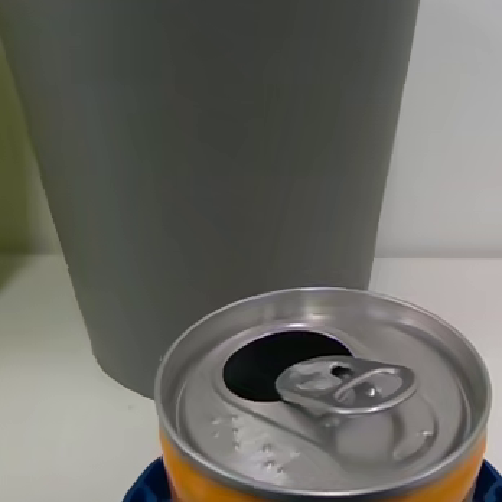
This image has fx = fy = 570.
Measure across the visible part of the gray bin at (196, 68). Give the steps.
Physical size ≈ 15.7 cm
Opposite edges: (23, 106), (398, 106)
Apparent size = 398 - 23 = 375 px
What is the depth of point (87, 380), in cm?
29.1
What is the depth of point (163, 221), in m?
0.23
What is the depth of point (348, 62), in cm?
21.1
